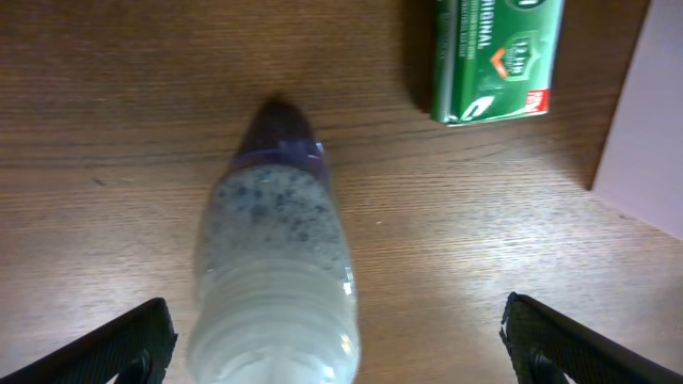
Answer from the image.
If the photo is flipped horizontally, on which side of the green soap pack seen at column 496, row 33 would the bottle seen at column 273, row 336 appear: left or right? right
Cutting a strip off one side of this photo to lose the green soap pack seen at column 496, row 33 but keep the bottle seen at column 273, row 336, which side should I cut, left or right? right
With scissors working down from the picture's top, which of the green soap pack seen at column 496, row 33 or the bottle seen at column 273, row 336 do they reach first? the green soap pack
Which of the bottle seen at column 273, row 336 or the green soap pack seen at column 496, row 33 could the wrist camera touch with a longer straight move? the green soap pack
